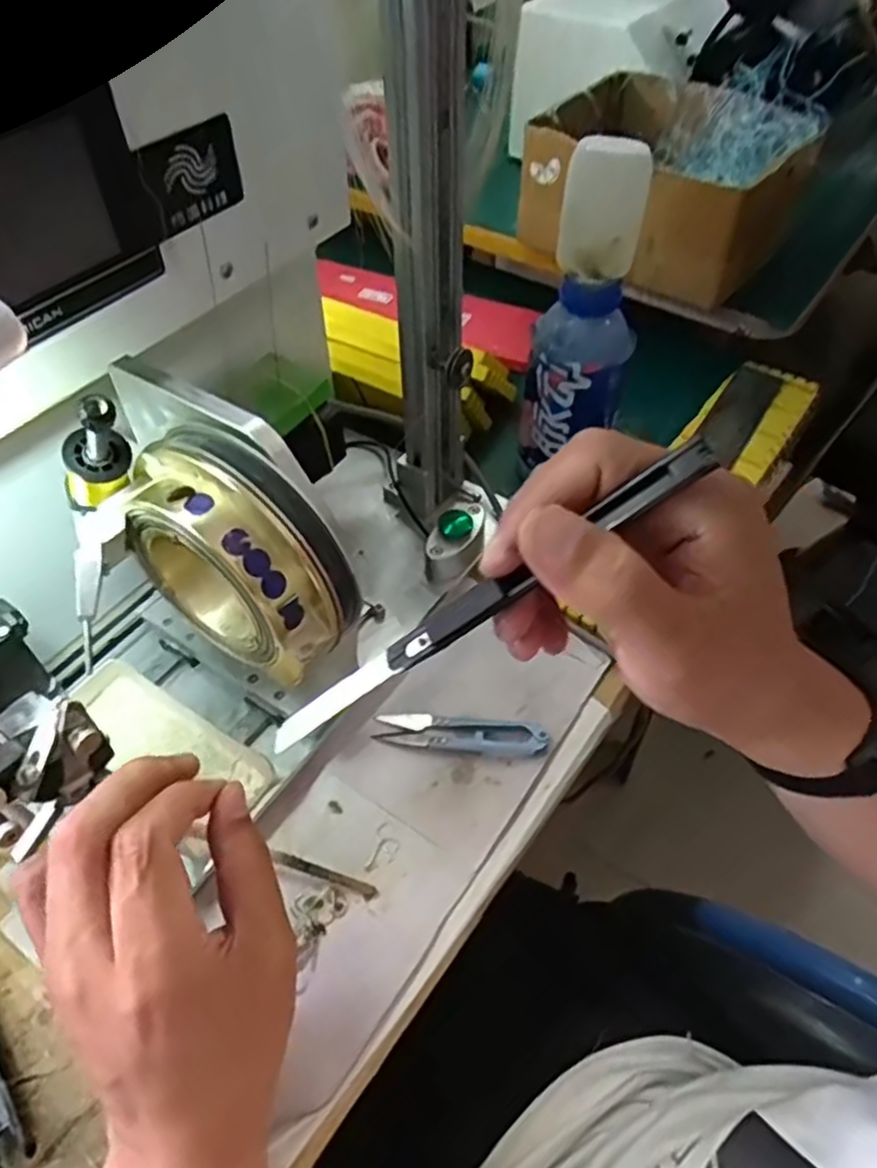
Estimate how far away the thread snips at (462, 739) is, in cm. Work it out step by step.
Opposite edges: (375, 721), (550, 737)
True size ~ 10.5 cm
Apparent size = sqrt((550 - 375)**2 + (737 - 721)**2) = 176 px
Focal length ~ 740 px
Distance from the camera = focal length * true size / apparent size = 740 * 10.5 / 176 = 44.1 cm
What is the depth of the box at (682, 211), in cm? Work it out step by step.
Opposite edges: (525, 131), (784, 229)
True size ~ 23.5 cm
Apparent size = sqrt((784 - 525)**2 + (229 - 131)**2) = 277 px
Distance from the camera = focal length * true size / apparent size = 740 * 23.5 / 277 = 62.8 cm
